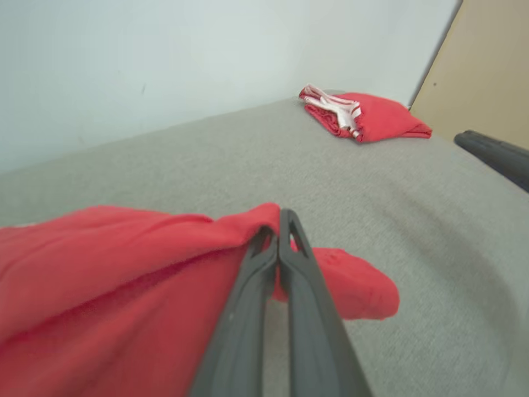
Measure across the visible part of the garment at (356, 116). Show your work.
True size: about 23.2 cm
Edges: (305, 104), (431, 134)
Size in pixels = sqrt((431 - 305)^2 + (134 - 104)^2) = 130 px
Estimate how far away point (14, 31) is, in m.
0.312
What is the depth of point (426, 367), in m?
0.192
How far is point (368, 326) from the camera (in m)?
0.206
